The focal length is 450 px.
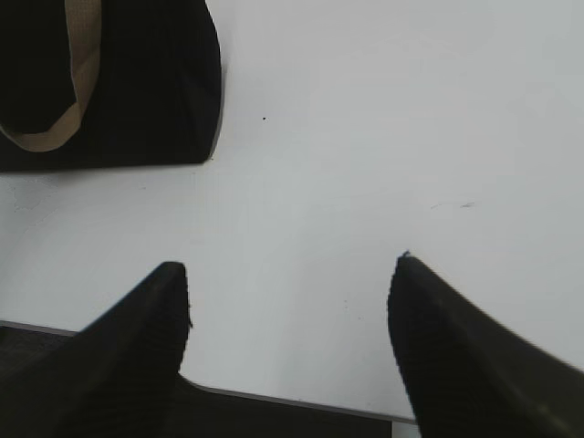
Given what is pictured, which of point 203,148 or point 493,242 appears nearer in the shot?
point 493,242

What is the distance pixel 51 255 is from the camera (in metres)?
0.38

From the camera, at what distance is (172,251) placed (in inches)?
14.70

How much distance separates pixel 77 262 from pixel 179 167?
121 mm

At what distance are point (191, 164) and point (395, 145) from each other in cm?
19.8

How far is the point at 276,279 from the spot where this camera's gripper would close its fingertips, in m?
0.24

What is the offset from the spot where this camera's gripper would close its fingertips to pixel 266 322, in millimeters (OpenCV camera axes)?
(-19, 65, 215)

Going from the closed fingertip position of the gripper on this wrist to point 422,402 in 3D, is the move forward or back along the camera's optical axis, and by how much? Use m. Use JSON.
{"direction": "back", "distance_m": 0.022}

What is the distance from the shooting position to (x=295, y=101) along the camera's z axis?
47.4 cm

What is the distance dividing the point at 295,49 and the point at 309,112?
10.5 cm

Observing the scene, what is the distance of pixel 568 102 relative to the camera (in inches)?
18.22

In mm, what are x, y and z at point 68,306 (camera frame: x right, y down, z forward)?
(-174, 80, 349)

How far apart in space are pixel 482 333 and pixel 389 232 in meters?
0.30

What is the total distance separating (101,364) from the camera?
0.241 feet

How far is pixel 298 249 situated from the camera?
371mm

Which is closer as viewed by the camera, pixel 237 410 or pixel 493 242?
pixel 237 410

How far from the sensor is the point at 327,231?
0.38m

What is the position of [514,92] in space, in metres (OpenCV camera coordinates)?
(0.230, -0.115, 0.473)

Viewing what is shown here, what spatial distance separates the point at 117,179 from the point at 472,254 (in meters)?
0.32

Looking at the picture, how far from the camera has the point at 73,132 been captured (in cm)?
37.0

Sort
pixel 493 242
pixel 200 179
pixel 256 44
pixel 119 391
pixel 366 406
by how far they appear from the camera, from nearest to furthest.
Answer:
1. pixel 119 391
2. pixel 366 406
3. pixel 493 242
4. pixel 200 179
5. pixel 256 44

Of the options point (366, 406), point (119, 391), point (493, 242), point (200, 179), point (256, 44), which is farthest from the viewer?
point (256, 44)

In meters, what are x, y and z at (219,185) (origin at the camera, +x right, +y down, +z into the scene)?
(-0.069, -0.015, 0.412)

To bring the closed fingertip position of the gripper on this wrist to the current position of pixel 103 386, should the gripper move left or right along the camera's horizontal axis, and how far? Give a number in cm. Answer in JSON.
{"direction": "left", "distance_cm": 2.8}

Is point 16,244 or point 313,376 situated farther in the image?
point 16,244

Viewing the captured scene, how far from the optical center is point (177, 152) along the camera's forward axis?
41.4cm

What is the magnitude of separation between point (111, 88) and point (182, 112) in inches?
2.29
